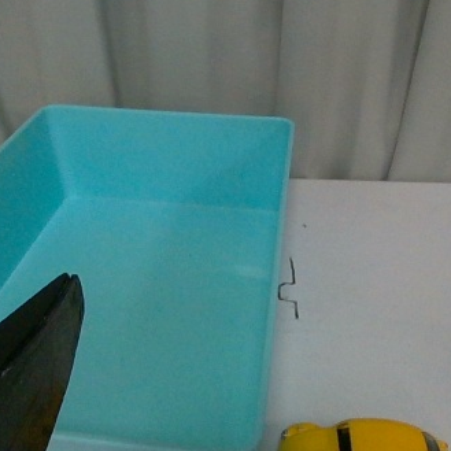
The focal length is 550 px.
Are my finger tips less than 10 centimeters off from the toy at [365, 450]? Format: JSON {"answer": false}
